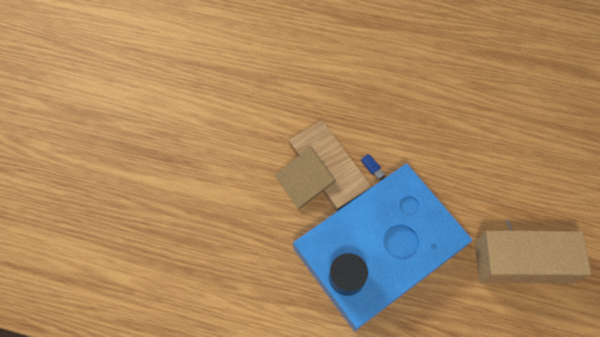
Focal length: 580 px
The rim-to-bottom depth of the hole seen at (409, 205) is 0.5 cm.
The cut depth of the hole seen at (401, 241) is 0.8 cm.
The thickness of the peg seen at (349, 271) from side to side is 5.2 cm.
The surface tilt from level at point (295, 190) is 22°.
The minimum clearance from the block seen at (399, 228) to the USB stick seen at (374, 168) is 1.2 cm.
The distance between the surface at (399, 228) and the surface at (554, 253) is 21.6 cm.
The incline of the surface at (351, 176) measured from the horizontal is 0°.
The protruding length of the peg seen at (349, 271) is 3.6 cm.
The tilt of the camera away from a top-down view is 22°.
